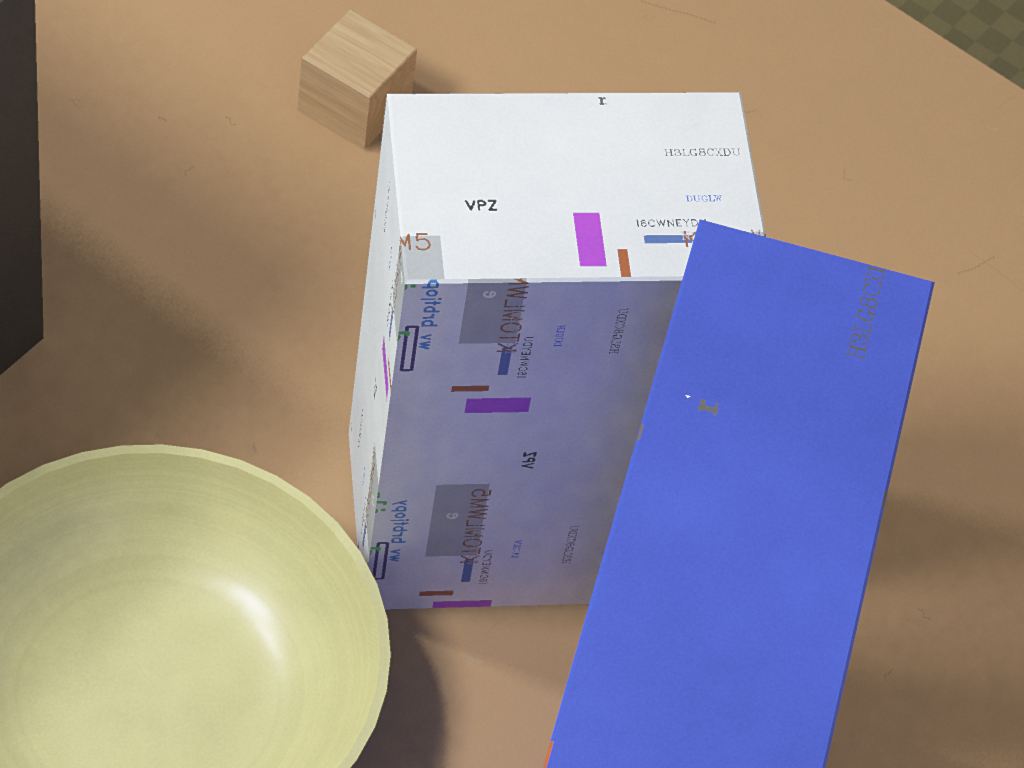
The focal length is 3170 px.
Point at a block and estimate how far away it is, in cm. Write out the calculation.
Pixel: (354, 77)
Edges: (326, 126), (384, 29)
Size in the image = sqrt((384 - 326)^2 + (126 - 29)^2) = 113 px
True size: about 3.8 cm
Distance = focal length * true size / size in the image = 3170 * 3.8 / 113 = 106.6 cm
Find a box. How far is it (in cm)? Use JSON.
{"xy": [523, 327], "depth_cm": 84.8}
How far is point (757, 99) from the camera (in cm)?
109.7
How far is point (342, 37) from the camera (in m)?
1.056
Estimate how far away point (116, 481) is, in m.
0.951
